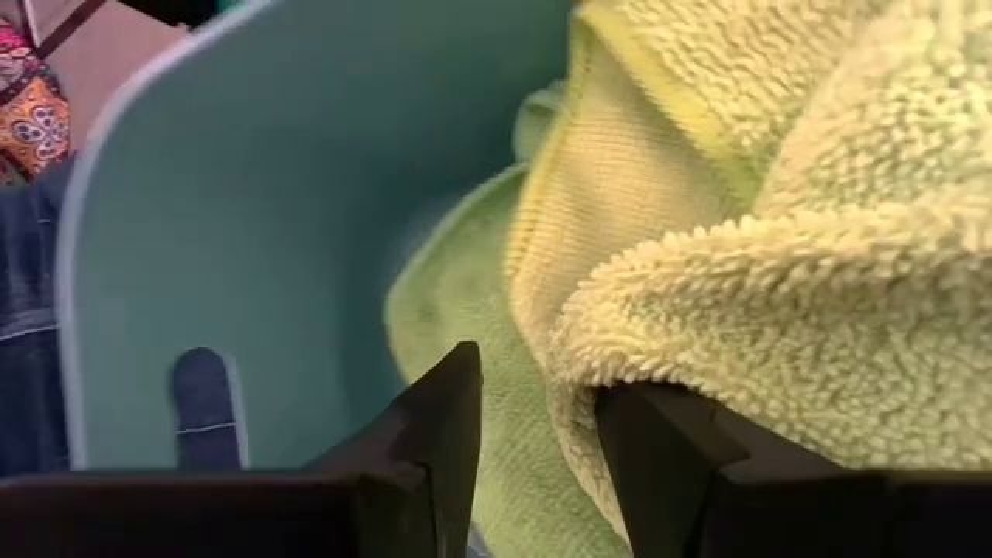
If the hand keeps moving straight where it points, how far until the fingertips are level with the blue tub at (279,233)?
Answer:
0.067 m
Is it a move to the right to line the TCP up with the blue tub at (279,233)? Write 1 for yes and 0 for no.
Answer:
0
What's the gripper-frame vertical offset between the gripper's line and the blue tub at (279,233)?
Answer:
0.011 m up
